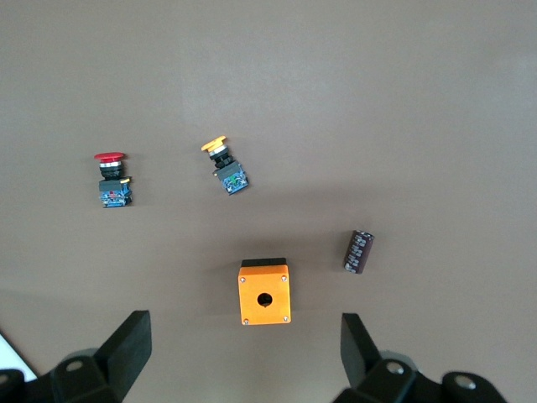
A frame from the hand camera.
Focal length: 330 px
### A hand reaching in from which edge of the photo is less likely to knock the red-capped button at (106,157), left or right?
right

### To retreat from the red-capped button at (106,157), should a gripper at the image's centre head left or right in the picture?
right

